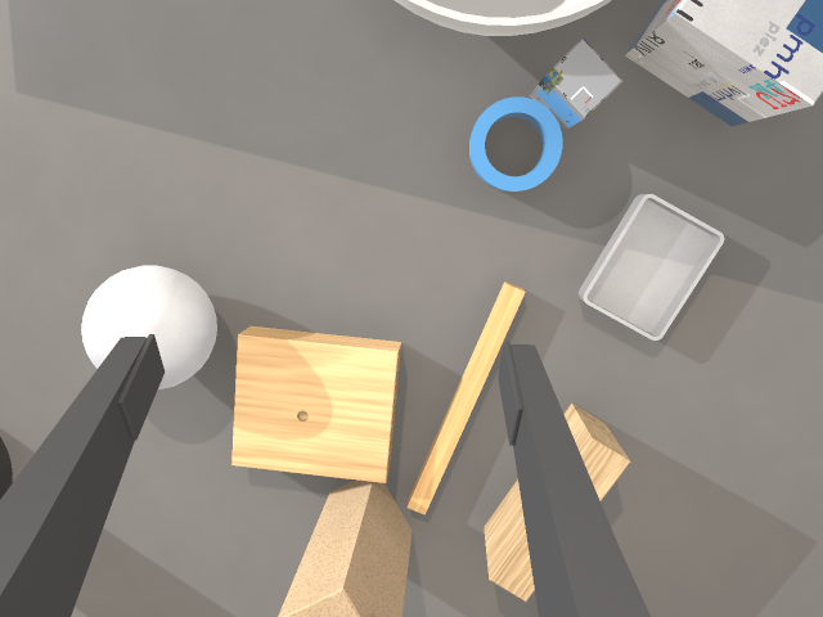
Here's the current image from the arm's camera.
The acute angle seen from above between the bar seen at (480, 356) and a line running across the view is 68 deg.
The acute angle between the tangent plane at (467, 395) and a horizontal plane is 1 deg.
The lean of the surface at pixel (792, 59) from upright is 90 deg.
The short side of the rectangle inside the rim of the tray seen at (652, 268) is 45 mm.
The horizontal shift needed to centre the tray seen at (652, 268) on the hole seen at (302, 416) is 206 mm.
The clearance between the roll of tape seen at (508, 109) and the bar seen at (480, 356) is 50 mm.
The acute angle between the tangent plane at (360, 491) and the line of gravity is 0 deg.
